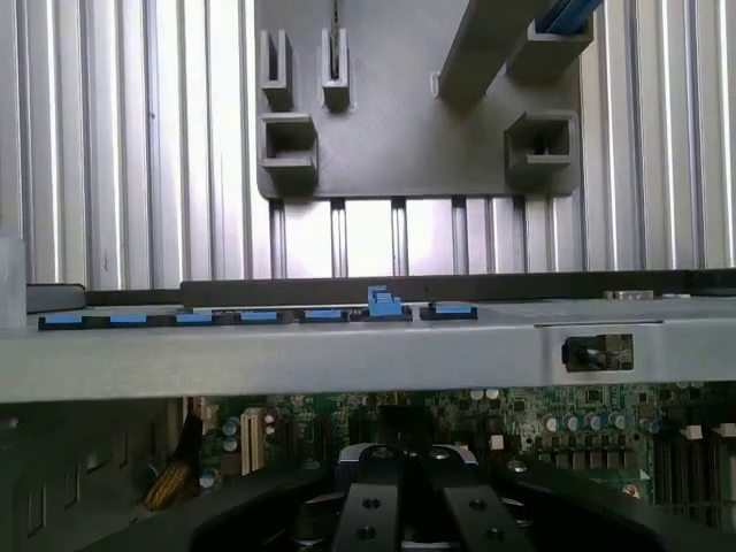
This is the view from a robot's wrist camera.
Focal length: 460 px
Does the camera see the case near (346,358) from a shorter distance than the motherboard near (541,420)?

Yes.

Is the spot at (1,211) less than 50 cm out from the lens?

Yes.

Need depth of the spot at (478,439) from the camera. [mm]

Approx. 258 mm.

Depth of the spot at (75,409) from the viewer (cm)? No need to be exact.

Approx. 17 cm.

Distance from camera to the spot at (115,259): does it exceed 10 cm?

Yes.

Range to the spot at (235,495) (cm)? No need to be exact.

Approx. 9 cm.

